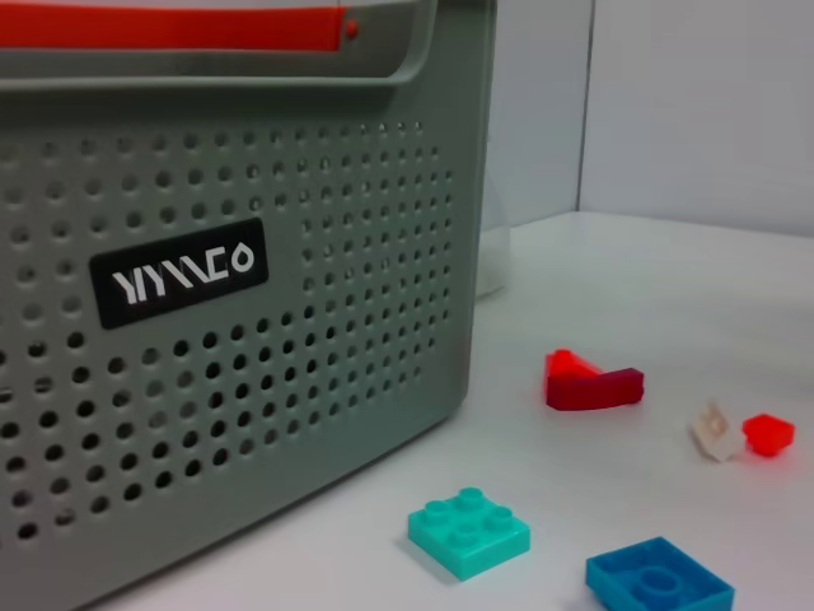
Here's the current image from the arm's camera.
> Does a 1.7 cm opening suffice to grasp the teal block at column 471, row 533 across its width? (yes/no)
no
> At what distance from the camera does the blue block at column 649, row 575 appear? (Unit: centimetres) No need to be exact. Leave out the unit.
24
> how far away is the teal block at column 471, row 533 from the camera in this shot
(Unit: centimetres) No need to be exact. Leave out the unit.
27
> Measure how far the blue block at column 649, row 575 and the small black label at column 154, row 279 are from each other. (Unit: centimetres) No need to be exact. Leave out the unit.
18
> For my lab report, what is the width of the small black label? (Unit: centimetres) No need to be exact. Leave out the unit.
2
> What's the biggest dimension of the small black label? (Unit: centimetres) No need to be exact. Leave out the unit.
6
